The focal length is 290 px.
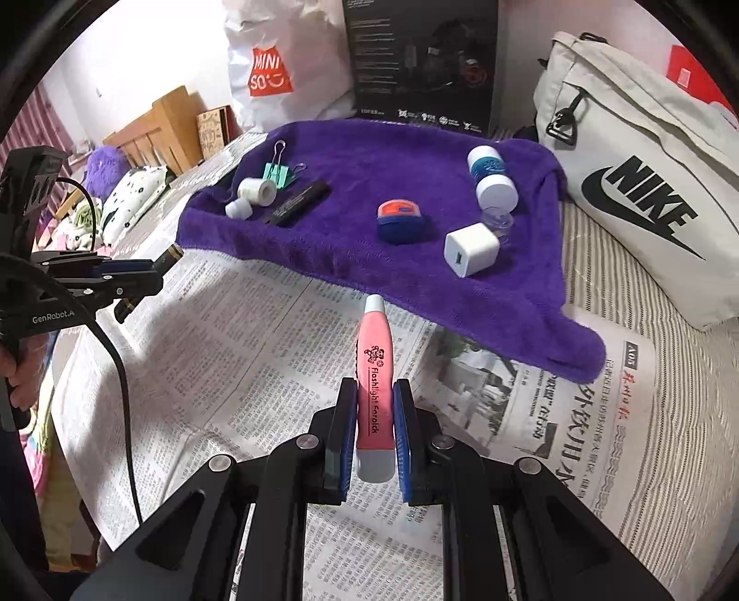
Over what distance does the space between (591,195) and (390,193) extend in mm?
206

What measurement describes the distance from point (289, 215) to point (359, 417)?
0.638 feet

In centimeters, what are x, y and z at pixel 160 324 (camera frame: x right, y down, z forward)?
(-19.3, 0.9, 20.3)

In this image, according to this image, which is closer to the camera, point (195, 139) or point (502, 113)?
point (502, 113)

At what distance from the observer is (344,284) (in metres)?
0.197

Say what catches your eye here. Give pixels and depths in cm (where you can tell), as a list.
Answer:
- wooden headboard (152,130)
- beige waist bag (646,185)
- purple plush toy (104,169)
- pink flashlight earpick (375,389): 11.8 cm

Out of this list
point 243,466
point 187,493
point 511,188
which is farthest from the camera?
point 511,188

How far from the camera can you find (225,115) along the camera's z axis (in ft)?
1.897

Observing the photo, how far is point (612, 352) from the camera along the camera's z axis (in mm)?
148

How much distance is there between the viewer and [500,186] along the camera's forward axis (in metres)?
0.201

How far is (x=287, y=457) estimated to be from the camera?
0.071m

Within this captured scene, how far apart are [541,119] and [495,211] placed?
0.158 m

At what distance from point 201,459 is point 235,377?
62 mm

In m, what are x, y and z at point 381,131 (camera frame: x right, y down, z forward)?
(0.007, -0.216, 0.285)

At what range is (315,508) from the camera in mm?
124

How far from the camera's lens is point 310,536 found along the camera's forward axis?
4.52 inches

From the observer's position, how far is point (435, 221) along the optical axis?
8.93 inches

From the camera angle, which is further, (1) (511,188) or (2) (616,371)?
(1) (511,188)
